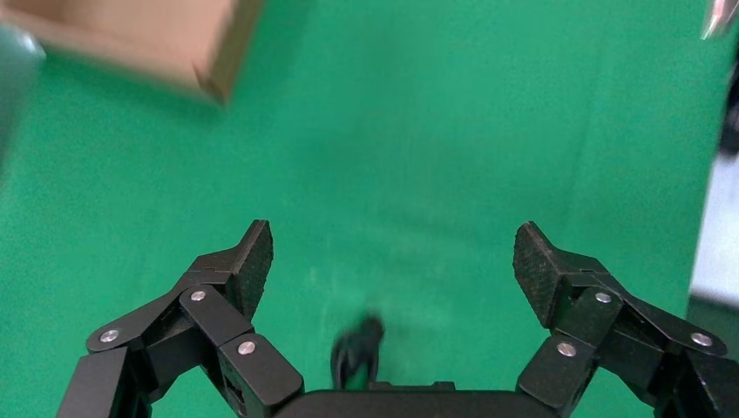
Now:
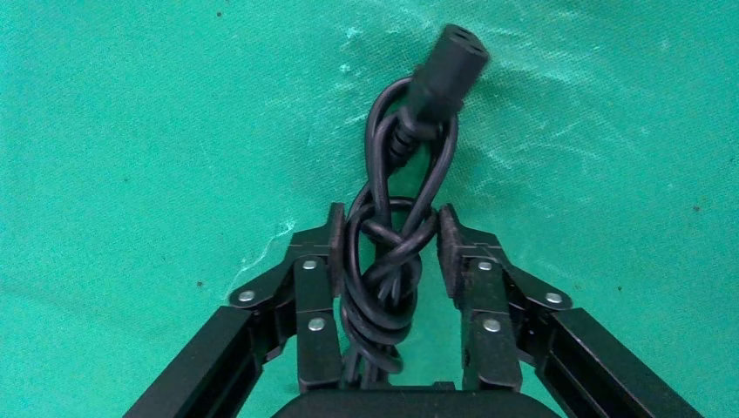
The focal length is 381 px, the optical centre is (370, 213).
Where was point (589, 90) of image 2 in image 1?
[446, 340]
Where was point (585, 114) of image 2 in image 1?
[447, 352]
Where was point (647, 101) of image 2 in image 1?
[476, 343]
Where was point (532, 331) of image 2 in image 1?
on the gripper
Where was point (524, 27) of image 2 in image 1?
[408, 312]
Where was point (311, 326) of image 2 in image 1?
on the gripper
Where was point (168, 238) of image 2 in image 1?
out of view
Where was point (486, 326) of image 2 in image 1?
on the gripper
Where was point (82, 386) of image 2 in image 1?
out of view
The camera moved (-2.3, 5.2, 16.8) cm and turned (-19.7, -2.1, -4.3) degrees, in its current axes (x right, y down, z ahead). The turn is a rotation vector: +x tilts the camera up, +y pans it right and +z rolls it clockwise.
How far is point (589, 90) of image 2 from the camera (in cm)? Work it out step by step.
Same point in image 1: (446, 340)
Lens distortion: small
Corrected for the turn = (446, 340) rotated by (19.7, 2.1, 4.3) degrees = (452, 211)
Disparity in x = 452 - 589 = -137 px
Pixels from centre = 452 - 370 = 82 px
Depth = (focal length × move right - pixels from centre × move ahead) / disparity = (381 × (-2.3) - 82 × 16.8) / (-137) = (-876.3 - 1377.6) / (-137) = -2253.9 / (-137) = 16.5 cm
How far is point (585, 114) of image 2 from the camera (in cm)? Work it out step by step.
Same point in image 1: (447, 352)
Lens distortion: small
Corrected for the turn = (447, 352) rotated by (19.7, 2.1, 4.3) degrees = (451, 221)
Disparity in x = 451 - 585 = -134 px
Pixels from centre = 451 - 370 = 81 px
Depth = (focal length × move right - pixels from centre × move ahead) / disparity = (381 × (-2.3) - 81 × 16.8) / (-134) = (-876.3 - 1360.8) / (-134) = -2237.1 / (-134) = 16.7 cm
